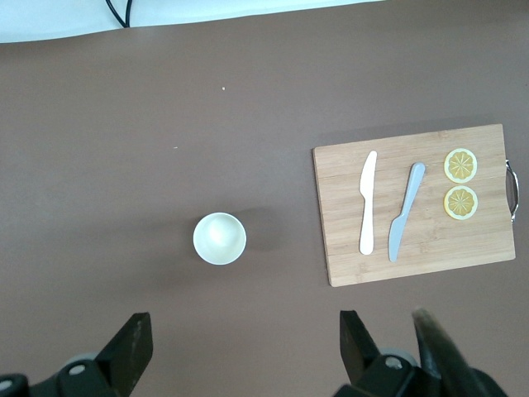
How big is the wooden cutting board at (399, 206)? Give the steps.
Real size ≈ 32.2 cm
Edges: (321, 217), (505, 193)
Apparent size = √((505 - 321)² + (217 - 193)²) = 186 px
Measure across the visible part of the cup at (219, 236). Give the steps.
Real size ≈ 8.4 cm
Edges: (219, 212), (219, 265)
Apparent size = 265 - 212 = 53 px
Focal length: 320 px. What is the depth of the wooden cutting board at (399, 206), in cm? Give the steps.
Distance from the camera = focal length × real size / apparent size = 320 × 32.2 / 186 = 55.4 cm
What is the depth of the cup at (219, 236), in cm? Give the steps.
Distance from the camera = focal length × real size / apparent size = 320 × 8.4 / 53 = 50.7 cm
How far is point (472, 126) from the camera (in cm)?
55.1
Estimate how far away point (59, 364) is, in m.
0.54
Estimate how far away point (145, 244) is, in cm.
53.7
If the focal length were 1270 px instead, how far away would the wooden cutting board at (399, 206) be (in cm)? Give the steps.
Distance from the camera = focal length × real size / apparent size = 1270 × 32.2 / 186 = 219.9 cm
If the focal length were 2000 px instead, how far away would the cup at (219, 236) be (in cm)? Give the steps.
Distance from the camera = focal length × real size / apparent size = 2000 × 8.4 / 53 = 317.0 cm
